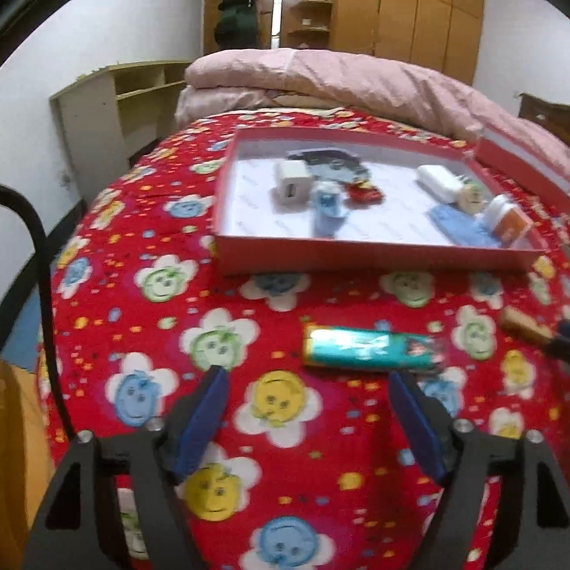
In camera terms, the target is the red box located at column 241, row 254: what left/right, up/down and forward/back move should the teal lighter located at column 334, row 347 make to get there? 4.9cm to the left, 4.8cm up, 1.5cm forward.
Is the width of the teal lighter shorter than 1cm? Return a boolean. False
